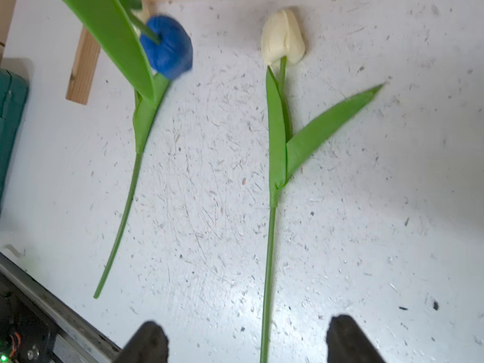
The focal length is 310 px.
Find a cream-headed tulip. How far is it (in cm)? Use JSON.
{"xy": [282, 37], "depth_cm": 24.8}
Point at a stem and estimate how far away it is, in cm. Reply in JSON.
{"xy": [137, 163], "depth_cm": 34.9}
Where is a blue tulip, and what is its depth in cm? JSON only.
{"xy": [171, 55], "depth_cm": 19.6}
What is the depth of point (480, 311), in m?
0.188
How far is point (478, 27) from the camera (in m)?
0.208
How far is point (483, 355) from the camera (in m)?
0.184
